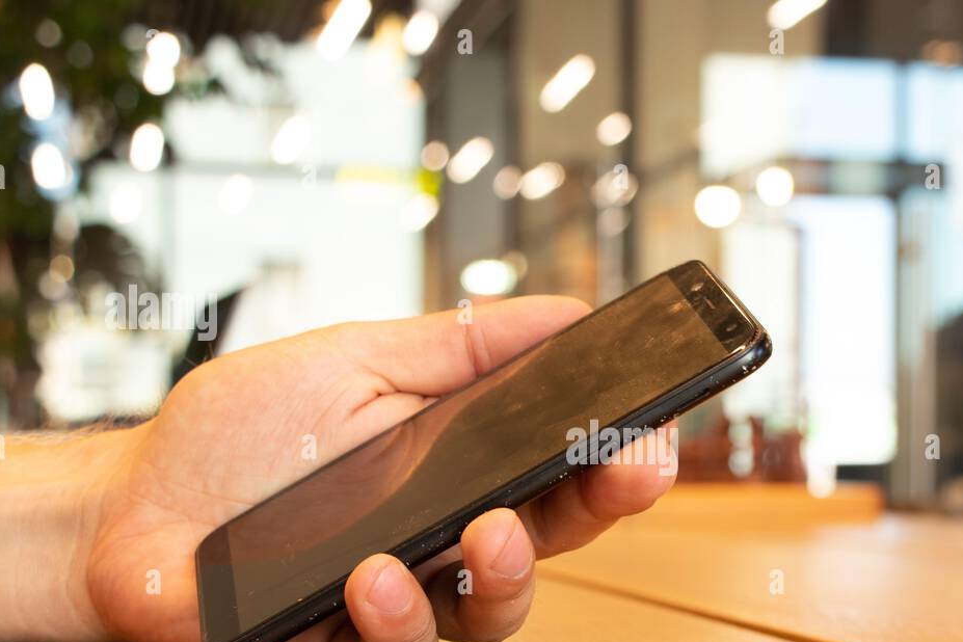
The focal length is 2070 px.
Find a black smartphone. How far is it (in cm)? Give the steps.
Pixel: (472, 457)
Edge pixels: (199, 611), (739, 303)
Span in pixels = √((739 - 199)² + (611 - 303)²) = 622 px
Real span ≈ 13.6 cm
Distance = focal length · real span / span in pixels = 2070 · 13.6 / 622 = 45.3 cm
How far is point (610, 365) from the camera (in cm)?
45.3
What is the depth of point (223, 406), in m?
0.498
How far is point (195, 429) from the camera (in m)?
0.495
